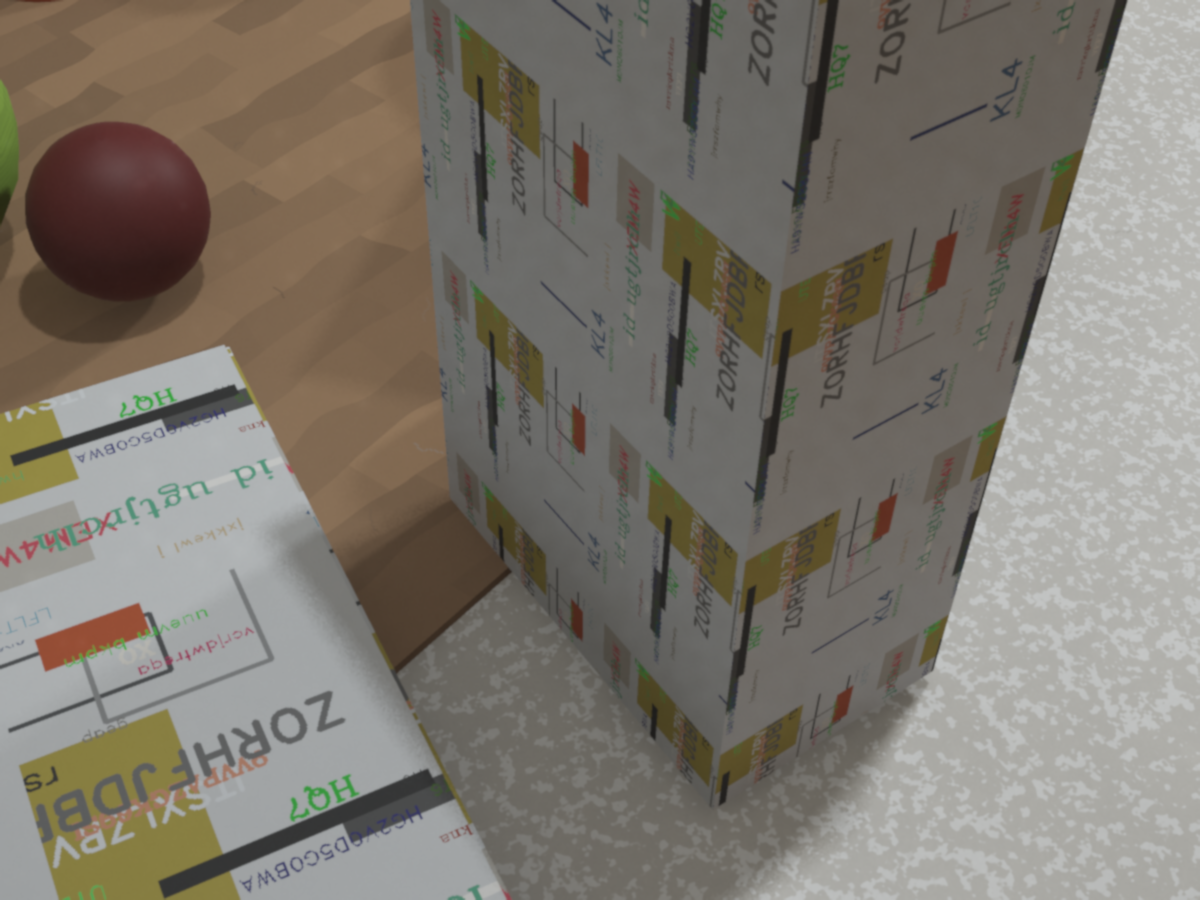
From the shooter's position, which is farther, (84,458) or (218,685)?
(84,458)

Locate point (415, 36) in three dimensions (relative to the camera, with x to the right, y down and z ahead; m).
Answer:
(-0.032, -0.071, 0.267)

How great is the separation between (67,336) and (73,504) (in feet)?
0.252

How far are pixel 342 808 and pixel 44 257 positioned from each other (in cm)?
17.3

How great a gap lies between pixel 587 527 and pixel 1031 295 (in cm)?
9.3

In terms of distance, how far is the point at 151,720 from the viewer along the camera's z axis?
0.292 m

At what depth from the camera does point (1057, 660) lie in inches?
12.98

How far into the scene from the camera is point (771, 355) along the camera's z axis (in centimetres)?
21.4

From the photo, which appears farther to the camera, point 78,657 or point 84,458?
point 84,458

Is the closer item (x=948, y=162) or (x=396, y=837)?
(x=948, y=162)

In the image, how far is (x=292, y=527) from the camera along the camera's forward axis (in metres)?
0.325

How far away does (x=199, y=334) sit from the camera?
1.284ft

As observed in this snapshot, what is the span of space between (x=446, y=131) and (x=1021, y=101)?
0.342 ft

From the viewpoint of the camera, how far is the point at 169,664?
0.301 m

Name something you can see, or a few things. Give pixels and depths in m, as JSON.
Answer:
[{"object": "ball", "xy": [117, 211], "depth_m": 0.368}]

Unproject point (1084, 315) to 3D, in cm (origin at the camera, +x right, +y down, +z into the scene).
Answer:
(12.6, -3.5, 40.6)

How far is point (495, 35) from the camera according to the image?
0.242m

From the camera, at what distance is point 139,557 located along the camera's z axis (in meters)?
0.319
